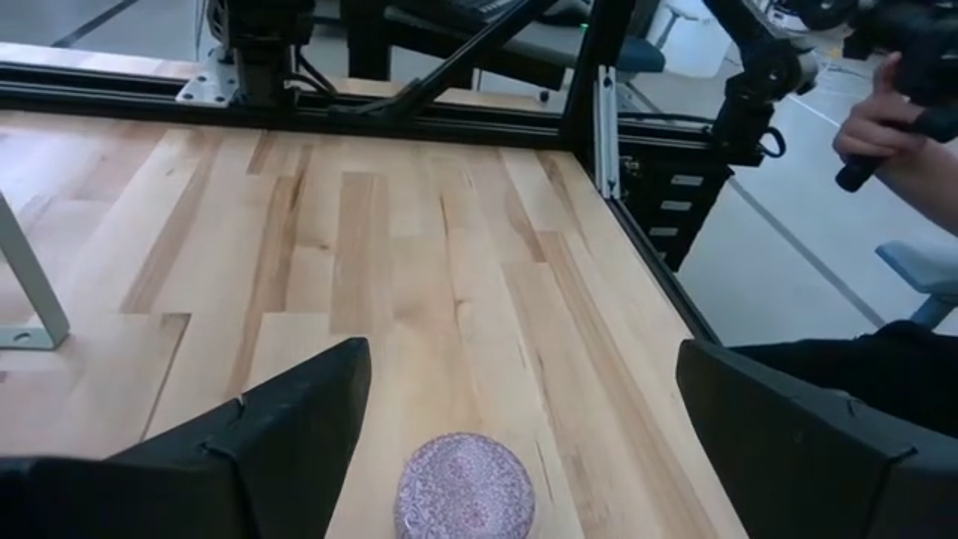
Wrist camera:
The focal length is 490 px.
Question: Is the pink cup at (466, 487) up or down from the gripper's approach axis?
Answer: Down

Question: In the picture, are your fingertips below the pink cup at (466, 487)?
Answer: No

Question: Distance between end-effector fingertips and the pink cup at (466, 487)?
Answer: Approximately 13.0 cm

